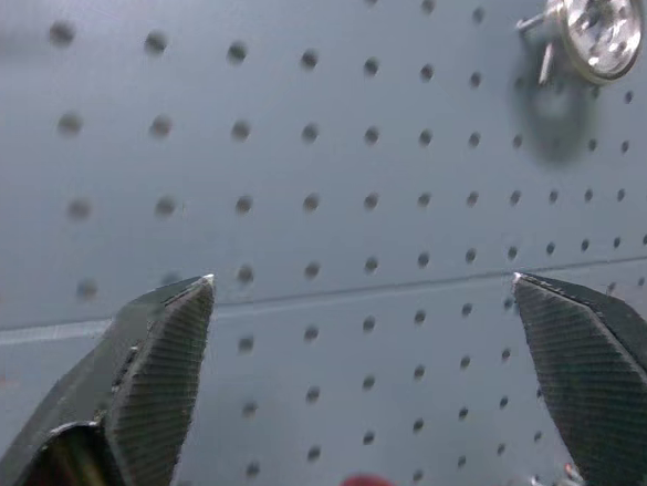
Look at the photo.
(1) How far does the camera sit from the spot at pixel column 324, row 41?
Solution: 161 millimeters.
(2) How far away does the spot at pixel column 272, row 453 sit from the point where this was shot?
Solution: 168 millimeters.
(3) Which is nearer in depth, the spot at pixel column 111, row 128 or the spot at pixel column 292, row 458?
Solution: The spot at pixel column 111, row 128.
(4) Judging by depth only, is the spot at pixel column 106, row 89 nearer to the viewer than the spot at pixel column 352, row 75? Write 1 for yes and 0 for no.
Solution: 1
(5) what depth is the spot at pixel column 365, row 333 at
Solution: 181 millimeters.
